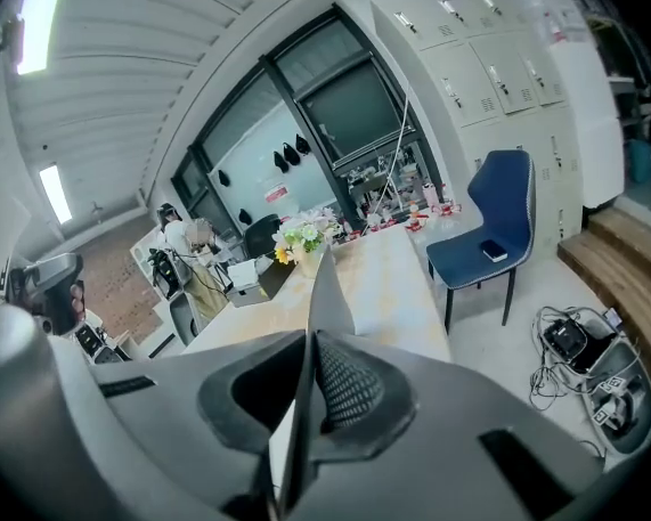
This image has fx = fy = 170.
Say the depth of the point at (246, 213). About 2.34 metres
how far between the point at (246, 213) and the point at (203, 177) About 0.96 metres
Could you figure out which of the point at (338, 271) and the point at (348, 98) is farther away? The point at (348, 98)
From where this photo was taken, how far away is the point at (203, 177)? About 2.13 metres
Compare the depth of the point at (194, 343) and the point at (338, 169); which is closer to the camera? The point at (194, 343)
